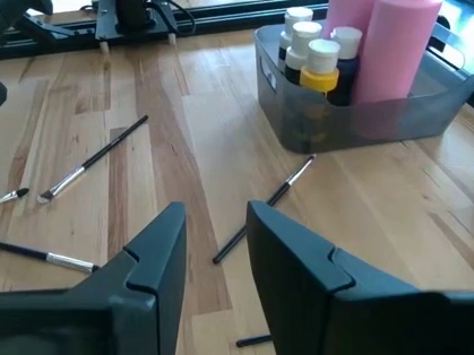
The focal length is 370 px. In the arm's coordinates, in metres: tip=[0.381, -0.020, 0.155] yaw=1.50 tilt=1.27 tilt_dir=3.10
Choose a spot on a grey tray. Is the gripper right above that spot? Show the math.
Grey tray: at (451, 95)
Going straight down, the gripper lands: below the picture
Gap right in the picture ≈ 0.224 m
Gap up in the picture ≈ 0.221 m
Picture right, in the arm's axes = (cos(yaw), sin(yaw)) = (cos(1.50), sin(1.50)) = (0.071, 0.997)
Picture up, in the arm's axes = (-sin(yaw), cos(yaw)) = (-0.997, 0.071)
Move = gap right × picture right + gap up × picture up = 0.224 × (0.071, 0.997) + 0.221 × (-0.997, 0.071) = (-0.204, 0.239) m
Target = tip + move = (0.381, -0.020) + (-0.204, 0.239) = (0.177, 0.219) m
Distance to move = √((-0.204)² + 0.239²) = 0.314 m
Lined up (within 0.02 m)? 0.314 ≥ 0.02, so no
